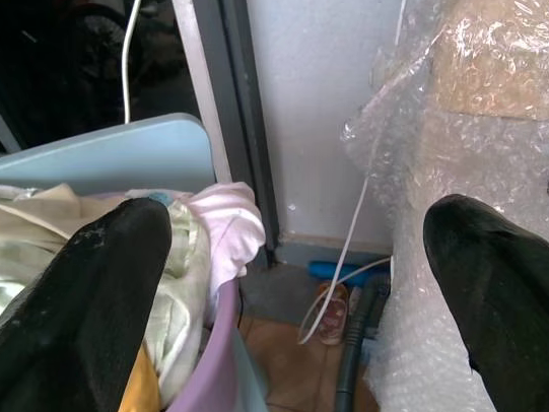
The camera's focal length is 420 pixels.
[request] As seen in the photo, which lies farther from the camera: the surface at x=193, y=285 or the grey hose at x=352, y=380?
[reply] the grey hose at x=352, y=380
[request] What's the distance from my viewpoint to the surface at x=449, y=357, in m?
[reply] 0.274 metres
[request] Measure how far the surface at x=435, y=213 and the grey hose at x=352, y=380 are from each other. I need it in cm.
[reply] 84.7 centimetres
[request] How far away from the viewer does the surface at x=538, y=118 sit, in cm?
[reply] 17.2 centimetres
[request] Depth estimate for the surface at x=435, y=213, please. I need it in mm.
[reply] 99 millimetres
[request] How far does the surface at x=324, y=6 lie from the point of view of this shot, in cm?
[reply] 69.5 centimetres
